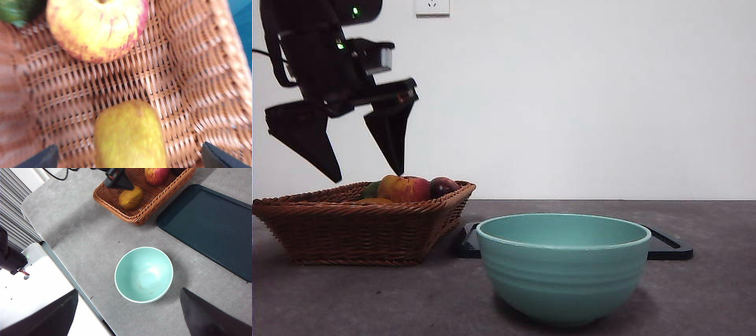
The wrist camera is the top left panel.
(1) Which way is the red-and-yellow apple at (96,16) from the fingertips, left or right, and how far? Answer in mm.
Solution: 22 millimetres left
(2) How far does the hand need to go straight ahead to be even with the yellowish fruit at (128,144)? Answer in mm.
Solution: 24 millimetres
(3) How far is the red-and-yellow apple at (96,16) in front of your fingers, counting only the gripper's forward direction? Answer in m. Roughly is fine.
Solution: 0.04 metres
